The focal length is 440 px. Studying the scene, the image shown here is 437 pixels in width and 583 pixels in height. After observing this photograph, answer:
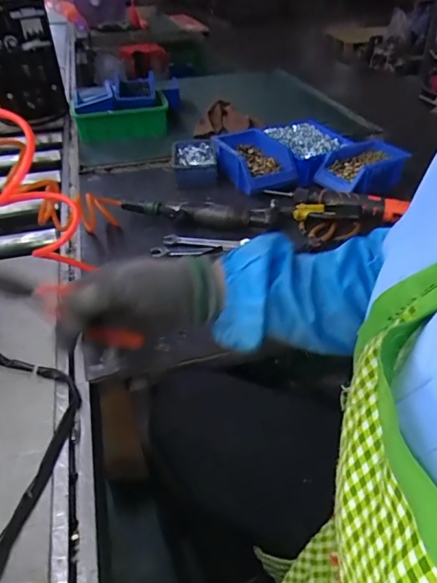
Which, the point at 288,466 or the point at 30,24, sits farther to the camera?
the point at 30,24

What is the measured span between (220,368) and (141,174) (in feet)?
1.988

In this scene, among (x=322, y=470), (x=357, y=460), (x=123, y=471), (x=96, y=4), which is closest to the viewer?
(x=357, y=460)

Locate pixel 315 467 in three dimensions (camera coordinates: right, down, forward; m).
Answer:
(0.118, 0.214, 0.539)

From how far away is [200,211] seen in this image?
788 mm

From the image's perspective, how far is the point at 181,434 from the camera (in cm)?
52.6

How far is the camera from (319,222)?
78.4cm

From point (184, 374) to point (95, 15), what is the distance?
2.408 meters

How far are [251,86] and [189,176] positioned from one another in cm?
51.9

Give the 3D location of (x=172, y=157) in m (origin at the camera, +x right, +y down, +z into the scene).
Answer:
(-0.102, -0.298, 0.985)

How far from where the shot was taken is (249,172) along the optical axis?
872 millimetres

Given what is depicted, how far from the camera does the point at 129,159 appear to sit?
1.088 m

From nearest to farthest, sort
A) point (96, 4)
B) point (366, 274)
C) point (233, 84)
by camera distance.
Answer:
point (366, 274) < point (233, 84) < point (96, 4)

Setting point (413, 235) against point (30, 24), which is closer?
point (413, 235)

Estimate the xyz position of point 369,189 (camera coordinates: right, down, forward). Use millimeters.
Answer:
(287, -194, 842)

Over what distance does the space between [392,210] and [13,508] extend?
0.700 meters

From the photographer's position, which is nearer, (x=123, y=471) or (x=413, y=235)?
(x=413, y=235)

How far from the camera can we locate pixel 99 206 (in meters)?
0.787

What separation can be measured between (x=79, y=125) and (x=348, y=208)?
2.318ft

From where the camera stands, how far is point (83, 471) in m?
0.452

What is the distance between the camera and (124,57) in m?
2.594

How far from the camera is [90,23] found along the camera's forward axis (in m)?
2.282

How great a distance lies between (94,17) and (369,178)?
2147 millimetres
